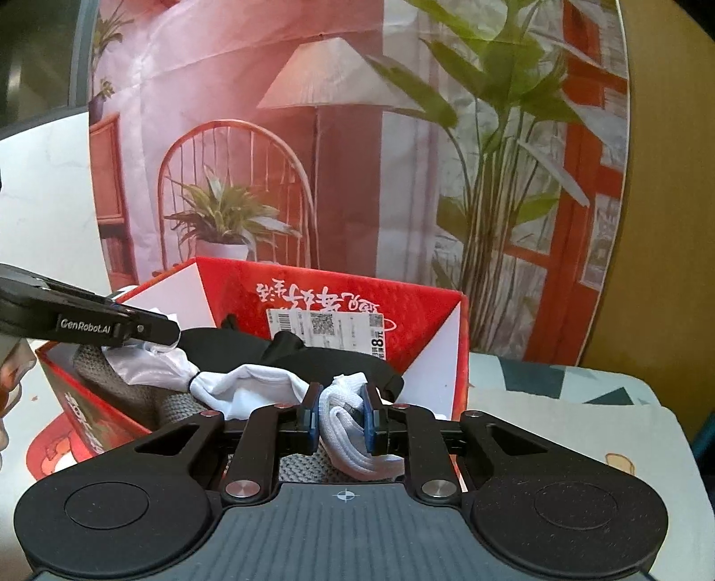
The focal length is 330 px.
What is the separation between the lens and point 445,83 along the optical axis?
396 mm

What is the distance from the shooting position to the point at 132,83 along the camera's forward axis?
554 millimetres

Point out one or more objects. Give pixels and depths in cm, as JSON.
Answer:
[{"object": "bench", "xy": [581, 429], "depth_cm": 29.3}, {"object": "red cardboard box", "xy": [443, 313], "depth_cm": 30.1}, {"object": "black garment", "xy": [322, 358], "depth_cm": 29.1}]

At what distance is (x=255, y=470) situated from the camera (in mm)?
63

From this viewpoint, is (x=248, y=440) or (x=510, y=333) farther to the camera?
(x=510, y=333)

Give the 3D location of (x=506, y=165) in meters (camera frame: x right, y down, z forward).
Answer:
(0.239, -0.218, 0.418)

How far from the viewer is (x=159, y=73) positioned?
526 millimetres

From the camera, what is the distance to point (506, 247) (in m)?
0.474

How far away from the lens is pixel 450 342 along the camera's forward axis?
0.249 m

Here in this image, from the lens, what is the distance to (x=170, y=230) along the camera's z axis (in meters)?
0.704

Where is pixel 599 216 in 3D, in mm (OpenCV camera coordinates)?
(391, -149, 389)

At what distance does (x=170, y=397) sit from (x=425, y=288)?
22.8cm

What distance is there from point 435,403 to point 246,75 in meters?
0.613

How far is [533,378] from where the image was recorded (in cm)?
38.7

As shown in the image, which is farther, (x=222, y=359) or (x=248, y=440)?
(x=222, y=359)

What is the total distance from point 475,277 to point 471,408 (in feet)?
0.826

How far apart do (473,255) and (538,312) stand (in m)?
0.148

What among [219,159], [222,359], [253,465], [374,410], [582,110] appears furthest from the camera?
[219,159]
